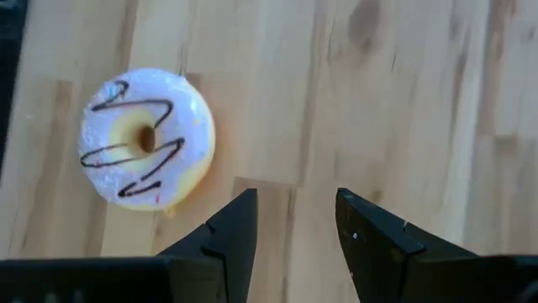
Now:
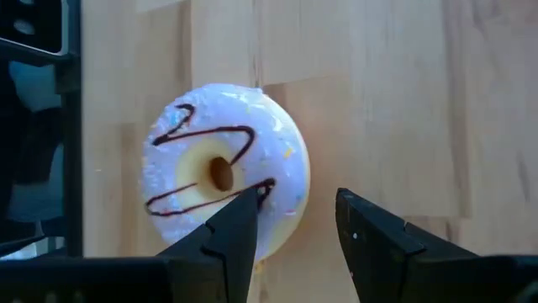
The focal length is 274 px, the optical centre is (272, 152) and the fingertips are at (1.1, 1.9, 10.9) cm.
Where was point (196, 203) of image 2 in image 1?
[124, 158]
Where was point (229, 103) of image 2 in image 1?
[156, 82]
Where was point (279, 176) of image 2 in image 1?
[188, 137]
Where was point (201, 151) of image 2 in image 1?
[131, 118]
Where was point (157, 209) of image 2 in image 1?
[90, 161]
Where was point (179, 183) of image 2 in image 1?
[111, 142]
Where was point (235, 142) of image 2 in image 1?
[158, 111]
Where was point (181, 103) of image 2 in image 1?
[119, 80]
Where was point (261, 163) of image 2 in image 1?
[176, 128]
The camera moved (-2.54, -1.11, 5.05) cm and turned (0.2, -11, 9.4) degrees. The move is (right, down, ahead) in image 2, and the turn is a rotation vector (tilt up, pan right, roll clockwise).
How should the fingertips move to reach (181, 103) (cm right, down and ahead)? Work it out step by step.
Same point in image 1: (119, 80)
Lens distortion: too large to triangulate
Estimated depth ≈ 11.9 cm
Right of the camera = (x − centre x) × depth ÷ focal length = (181 − 272) × 11.9 ÷ 274 = -4.0 cm
Down from the camera = (y − centre y) × depth ÷ focal length = (103 − 152) × 11.9 ÷ 274 = -2.1 cm
From the fingertips = (right, down, depth) − fingertips = (-4.0, -2.1, 11.9) − (1.1, 1.9, 10.9) = (-5.1, -4.0, 1.0) cm
Between the fingers? no
